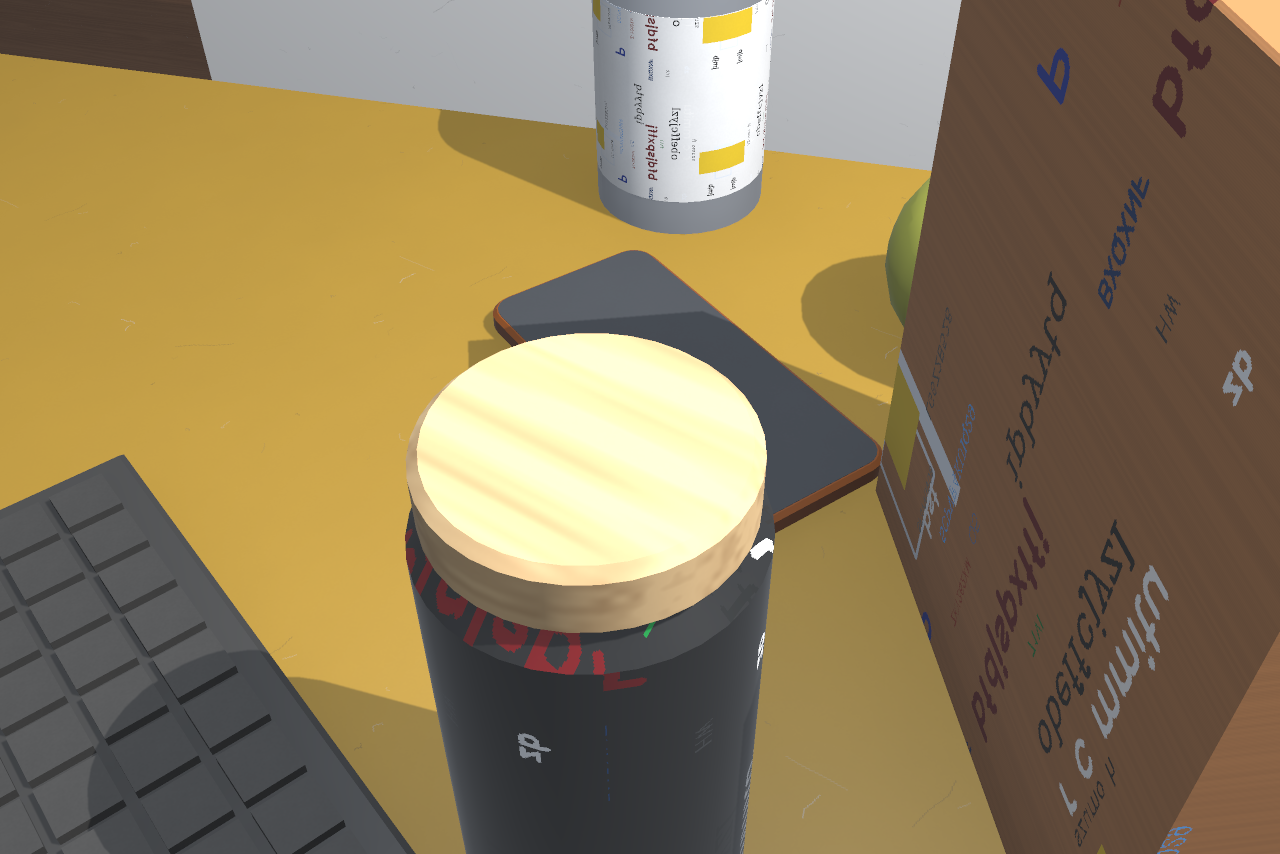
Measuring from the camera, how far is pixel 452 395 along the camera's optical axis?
0.677 ft

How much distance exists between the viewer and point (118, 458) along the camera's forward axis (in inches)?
15.14

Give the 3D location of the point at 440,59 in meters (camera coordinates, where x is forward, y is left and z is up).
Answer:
(0.942, 0.152, 0.279)

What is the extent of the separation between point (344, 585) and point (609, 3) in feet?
0.749

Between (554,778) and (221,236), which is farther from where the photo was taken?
(221,236)

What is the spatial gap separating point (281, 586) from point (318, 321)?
5.01 inches

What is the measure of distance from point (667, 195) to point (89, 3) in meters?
2.004

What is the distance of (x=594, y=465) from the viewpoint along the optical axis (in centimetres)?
19.4

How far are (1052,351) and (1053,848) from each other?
10.9 cm

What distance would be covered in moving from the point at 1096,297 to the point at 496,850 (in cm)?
15.4

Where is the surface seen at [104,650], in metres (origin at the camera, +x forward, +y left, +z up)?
(0.327, 0.141, -0.059)

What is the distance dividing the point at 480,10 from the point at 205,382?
55.6 cm

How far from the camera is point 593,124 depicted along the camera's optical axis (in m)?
0.946

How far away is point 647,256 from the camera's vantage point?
18.60 inches

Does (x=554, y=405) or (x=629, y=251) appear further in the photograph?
(x=629, y=251)

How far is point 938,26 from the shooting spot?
0.828m

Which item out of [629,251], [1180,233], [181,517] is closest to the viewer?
[1180,233]

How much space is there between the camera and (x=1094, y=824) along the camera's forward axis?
0.814 feet

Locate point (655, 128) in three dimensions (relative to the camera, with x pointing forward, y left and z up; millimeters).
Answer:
(467, -6, 113)

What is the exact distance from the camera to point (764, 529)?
20.8cm

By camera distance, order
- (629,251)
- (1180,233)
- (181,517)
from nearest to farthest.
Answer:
1. (1180,233)
2. (181,517)
3. (629,251)

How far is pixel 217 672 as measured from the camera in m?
0.321
